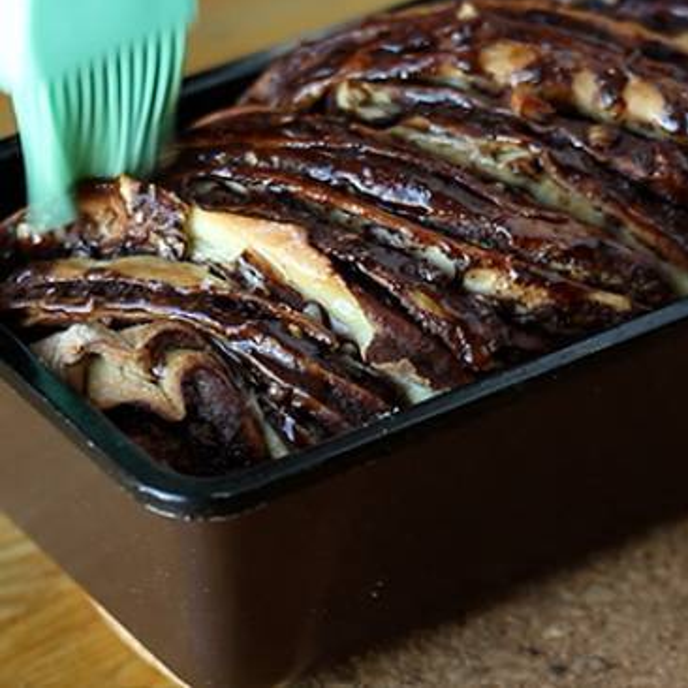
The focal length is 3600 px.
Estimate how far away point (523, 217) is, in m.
0.791
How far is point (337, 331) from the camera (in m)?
0.776
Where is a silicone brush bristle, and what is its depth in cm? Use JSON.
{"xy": [98, 123], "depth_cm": 78.8}
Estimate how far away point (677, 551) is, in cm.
84.2
